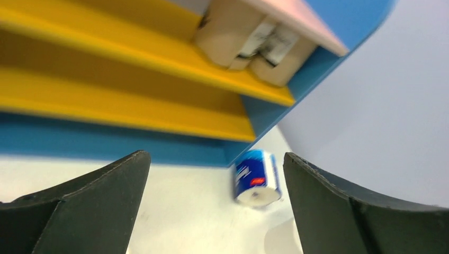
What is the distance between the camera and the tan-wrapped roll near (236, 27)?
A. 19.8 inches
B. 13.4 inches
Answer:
B
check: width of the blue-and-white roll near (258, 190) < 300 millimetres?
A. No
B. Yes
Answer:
B
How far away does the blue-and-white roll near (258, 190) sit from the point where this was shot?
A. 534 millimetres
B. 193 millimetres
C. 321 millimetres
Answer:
A
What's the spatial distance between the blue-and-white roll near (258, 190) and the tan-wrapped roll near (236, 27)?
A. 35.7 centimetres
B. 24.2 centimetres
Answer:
A
